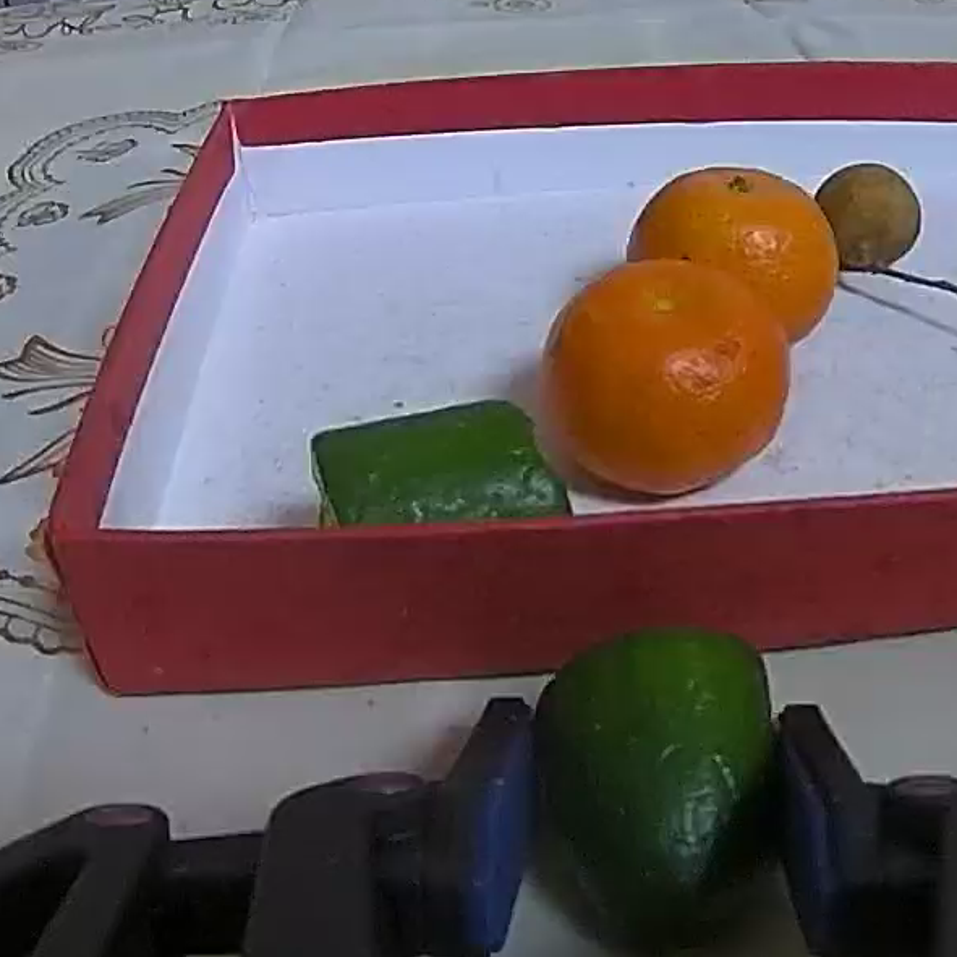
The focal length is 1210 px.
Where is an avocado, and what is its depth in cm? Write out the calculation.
Position in the image: (651, 727)
Edge pixels: (654, 630), (654, 949)
Apparent span = 949 - 630 = 319 px
Real span ~ 3.9 cm
Depth = focal length * real span / apparent span = 1210 * 3.9 / 319 = 14.8 cm
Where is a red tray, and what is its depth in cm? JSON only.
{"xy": [191, 595], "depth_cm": 16.3}
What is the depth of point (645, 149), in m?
0.33
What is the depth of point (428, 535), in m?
0.16
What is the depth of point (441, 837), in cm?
10.4
